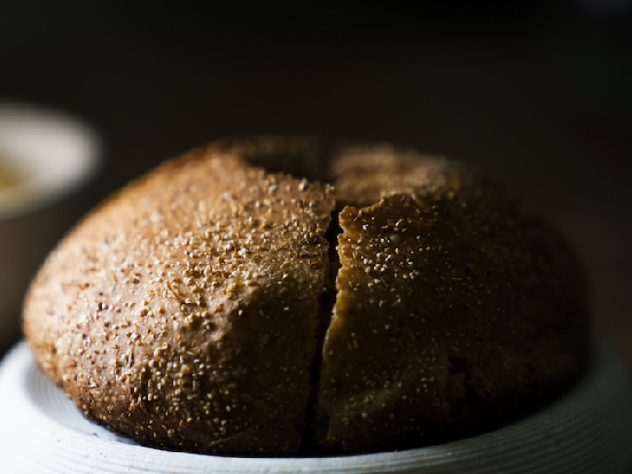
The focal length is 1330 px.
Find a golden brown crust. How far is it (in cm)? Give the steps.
Pixel: (262, 276)
Opposite edges: (23, 312), (583, 294)
Size in pixels = sqrt((583 - 23)^2 + (312 - 294)^2) = 560 px
True size ≈ 12.5 cm
Distance = focal length * true size / size in pixels = 1330 * 12.5 / 560 = 29.7 cm
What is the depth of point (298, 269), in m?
0.292
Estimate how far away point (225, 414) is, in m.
0.285
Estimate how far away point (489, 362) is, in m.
0.293
